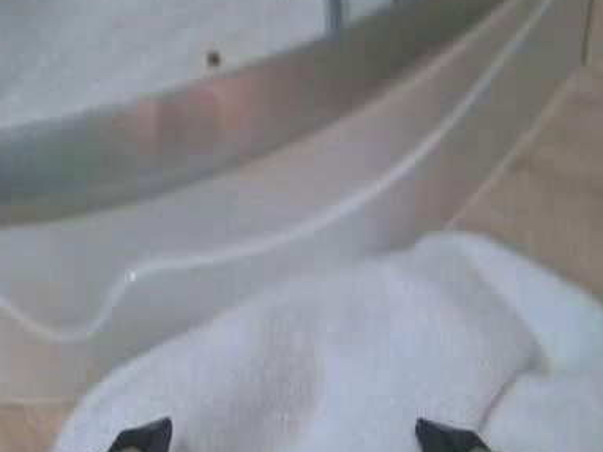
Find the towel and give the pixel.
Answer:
(390,367)

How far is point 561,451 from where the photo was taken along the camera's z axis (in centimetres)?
23.9

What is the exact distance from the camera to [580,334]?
319mm

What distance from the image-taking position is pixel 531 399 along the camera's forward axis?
0.257 meters

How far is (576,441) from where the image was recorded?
243 millimetres

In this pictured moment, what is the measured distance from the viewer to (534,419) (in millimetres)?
249
